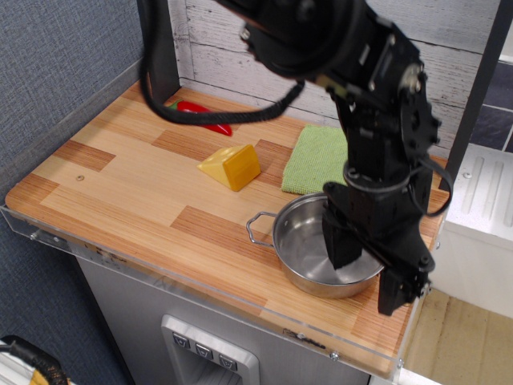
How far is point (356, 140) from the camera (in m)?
0.28
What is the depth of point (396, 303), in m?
0.32
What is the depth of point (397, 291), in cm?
31.1
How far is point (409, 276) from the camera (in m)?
0.31
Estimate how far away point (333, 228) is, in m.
0.35
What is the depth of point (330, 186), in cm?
35.5
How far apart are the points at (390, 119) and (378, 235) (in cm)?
7.8
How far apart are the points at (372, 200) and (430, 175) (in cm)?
4.3
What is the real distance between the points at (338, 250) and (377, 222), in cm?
7.6
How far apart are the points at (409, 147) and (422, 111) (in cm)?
2.1
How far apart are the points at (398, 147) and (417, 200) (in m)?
0.06
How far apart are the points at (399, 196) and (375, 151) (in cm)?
4.3
